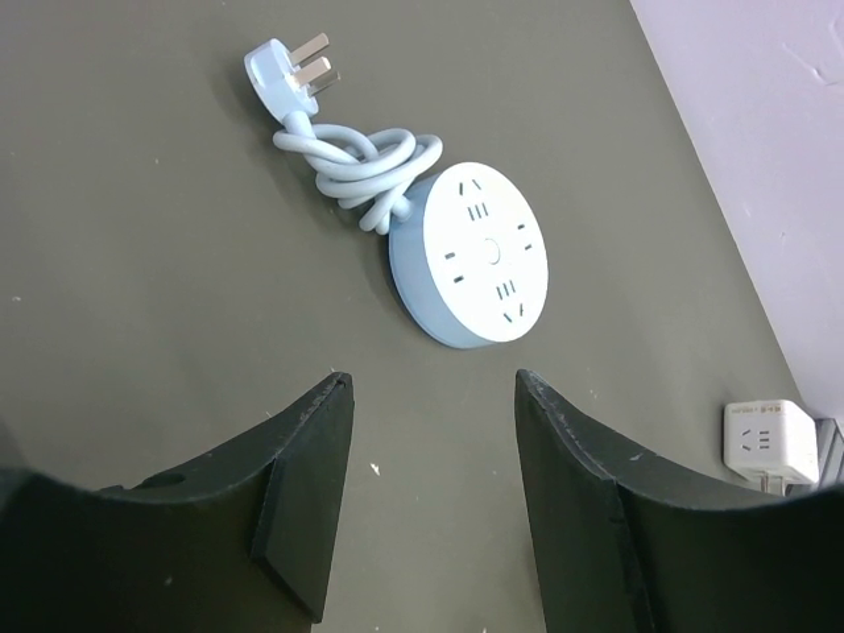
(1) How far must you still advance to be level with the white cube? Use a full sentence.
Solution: The remaining forward travel before the fingers are even with the white cube is 11.8 centimetres.
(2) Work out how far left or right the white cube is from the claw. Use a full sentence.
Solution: The sideways correction needed to align the end effector with the white cube is 28.8 centimetres right.
